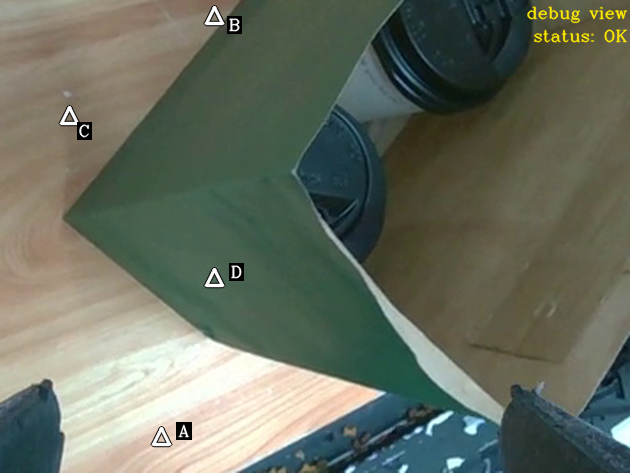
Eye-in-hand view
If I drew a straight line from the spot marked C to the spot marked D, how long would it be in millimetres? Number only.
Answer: 160
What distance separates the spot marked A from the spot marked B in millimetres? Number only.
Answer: 244
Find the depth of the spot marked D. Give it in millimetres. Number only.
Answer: 302
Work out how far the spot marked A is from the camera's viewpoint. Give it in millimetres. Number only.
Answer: 428
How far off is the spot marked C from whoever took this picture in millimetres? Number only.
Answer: 406
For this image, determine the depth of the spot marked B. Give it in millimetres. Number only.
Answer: 447
